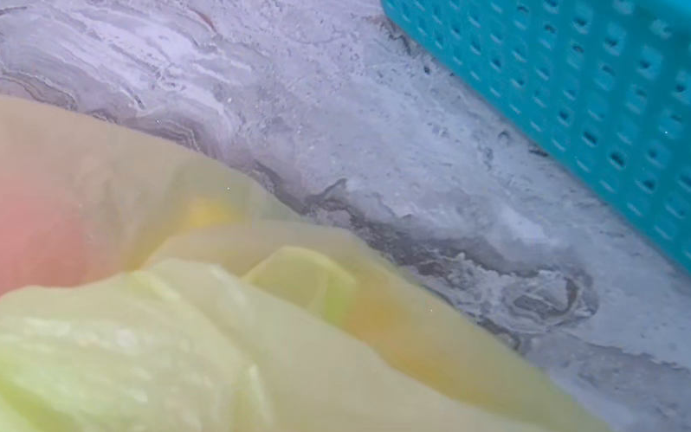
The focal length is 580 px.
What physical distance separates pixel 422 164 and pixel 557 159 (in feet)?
0.15

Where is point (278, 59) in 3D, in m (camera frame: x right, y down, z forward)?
(-0.035, -0.070, 0.300)

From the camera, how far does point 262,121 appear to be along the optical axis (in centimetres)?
28.0

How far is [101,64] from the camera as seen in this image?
0.31 m

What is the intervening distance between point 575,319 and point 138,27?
0.818ft

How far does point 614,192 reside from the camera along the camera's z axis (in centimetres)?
23.2

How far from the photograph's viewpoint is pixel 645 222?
0.746 feet

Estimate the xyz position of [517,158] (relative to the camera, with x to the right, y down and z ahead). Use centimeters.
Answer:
(6.1, -1.8, 26.1)

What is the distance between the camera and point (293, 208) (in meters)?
0.25

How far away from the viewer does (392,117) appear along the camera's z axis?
0.908 ft

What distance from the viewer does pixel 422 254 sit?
9.39 inches

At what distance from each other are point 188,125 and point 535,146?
14.5 centimetres

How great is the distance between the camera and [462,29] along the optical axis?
0.25 m

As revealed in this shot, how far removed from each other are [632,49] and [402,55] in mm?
125

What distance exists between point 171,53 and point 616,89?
20.3 centimetres

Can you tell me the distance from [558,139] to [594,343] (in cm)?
6.8

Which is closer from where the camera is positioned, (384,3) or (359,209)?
(359,209)

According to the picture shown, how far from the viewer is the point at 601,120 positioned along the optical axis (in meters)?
0.21

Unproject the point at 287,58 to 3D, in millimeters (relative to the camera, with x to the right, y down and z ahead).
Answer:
(-31, -70, 300)
